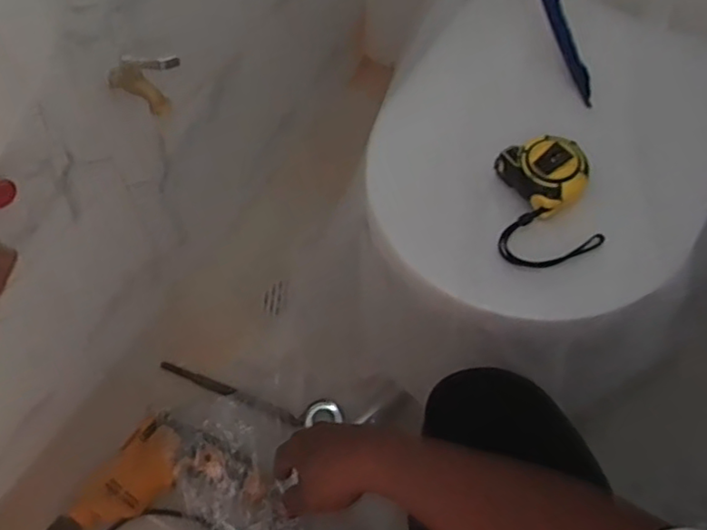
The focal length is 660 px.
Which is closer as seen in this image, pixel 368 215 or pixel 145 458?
pixel 368 215

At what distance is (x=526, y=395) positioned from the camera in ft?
2.04

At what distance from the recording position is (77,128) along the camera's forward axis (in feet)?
2.41

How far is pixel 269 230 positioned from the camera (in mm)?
1186

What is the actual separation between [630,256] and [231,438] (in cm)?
57.5

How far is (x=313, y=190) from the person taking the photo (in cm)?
120.8

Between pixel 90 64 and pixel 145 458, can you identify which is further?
pixel 145 458

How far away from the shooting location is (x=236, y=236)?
114.9 centimetres

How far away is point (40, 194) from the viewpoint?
2.370 ft

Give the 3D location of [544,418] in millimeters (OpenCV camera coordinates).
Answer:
(181, 146, 619)

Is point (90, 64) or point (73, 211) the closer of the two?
point (90, 64)

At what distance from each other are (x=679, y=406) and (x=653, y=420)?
0.04 meters

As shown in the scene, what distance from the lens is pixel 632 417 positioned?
89.7cm

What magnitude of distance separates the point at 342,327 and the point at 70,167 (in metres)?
0.44

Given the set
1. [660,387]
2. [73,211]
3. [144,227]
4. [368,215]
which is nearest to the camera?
[368,215]

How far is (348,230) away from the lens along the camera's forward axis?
2.251ft

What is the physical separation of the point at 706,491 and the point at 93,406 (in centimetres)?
87.3

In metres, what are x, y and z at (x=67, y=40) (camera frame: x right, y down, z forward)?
(-0.294, -0.231, 0.675)

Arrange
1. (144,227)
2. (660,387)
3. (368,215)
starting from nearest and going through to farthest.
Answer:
1. (368,215)
2. (660,387)
3. (144,227)

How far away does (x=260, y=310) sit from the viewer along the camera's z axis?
1059 mm

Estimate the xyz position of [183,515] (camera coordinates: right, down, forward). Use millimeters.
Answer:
(-232, 342, 896)

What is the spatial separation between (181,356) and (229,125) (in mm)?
400

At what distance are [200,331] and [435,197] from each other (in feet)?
1.80
